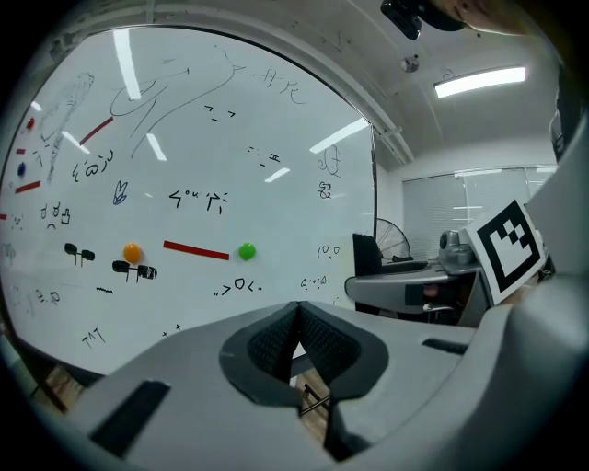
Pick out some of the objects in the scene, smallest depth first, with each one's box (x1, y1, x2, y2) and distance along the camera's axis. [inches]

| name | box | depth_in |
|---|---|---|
| red magnetic strip | [163, 241, 229, 260] | 6.6 |
| green round magnet | [238, 242, 256, 261] | 9.0 |
| ceiling light | [310, 118, 369, 154] | 17.8 |
| electric fan | [375, 218, 410, 260] | 52.6 |

